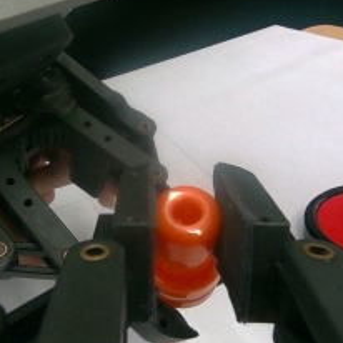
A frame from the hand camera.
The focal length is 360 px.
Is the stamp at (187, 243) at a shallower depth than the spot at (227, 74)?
yes
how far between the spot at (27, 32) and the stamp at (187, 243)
That's roughly 0.074 metres.
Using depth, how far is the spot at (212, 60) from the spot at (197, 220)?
It comes to 0.446 metres.
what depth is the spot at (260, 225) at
The camera is 0.070 metres from the spot at (260, 225).
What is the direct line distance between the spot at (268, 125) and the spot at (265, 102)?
About 0.047 metres, straight-line.
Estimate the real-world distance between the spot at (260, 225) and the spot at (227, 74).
Just about 0.411 metres.
